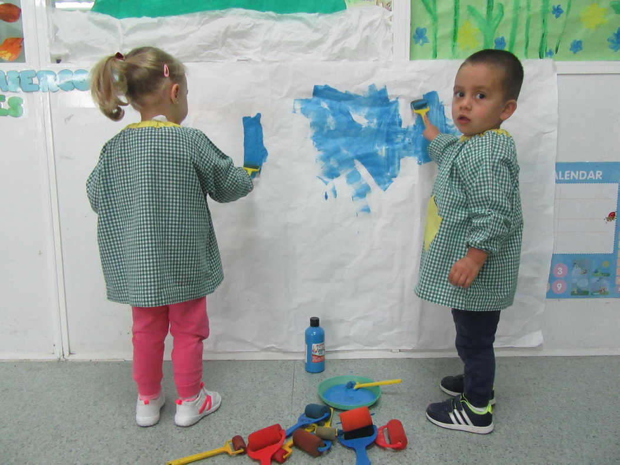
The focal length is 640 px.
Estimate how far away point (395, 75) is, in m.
1.836
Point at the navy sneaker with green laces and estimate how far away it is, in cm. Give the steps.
Position in the image: (461, 415)
Edges: (426, 408), (492, 422)
Apparent size = sqrt((492 - 426)^2 + (422 - 408)^2) = 67 px
True size ≈ 16.7 cm
Distance from the camera = focal length * true size / apparent size = 640 * 16.7 / 67 = 159.5 cm
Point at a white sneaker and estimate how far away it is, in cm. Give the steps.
Position in the image: (196, 407)
Edges: (174, 421), (219, 394)
Apparent size = sqrt((219 - 174)^2 + (421 - 394)^2) = 52 px
True size ≈ 13.3 cm
Distance from the camera = focal length * true size / apparent size = 640 * 13.3 / 52 = 163.7 cm
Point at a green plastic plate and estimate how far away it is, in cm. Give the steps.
Position in the image: (343, 382)
Edges: (317, 390), (380, 393)
Apparent size = sqrt((380 - 317)^2 + (393 - 390)^2) = 63 px
True size ≈ 17.3 cm
Distance from the camera = focal length * true size / apparent size = 640 * 17.3 / 63 = 175.7 cm
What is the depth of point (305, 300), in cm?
192.2
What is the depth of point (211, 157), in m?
1.597
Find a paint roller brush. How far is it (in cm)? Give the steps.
Position in the image: (371, 383)
Edges: (344, 386), (402, 380)
Apparent size = sqrt((402 - 344)^2 + (386 - 380)^2) = 58 px
True size ≈ 15.7 cm
Distance from the camera = focal length * true size / apparent size = 640 * 15.7 / 58 = 173.2 cm
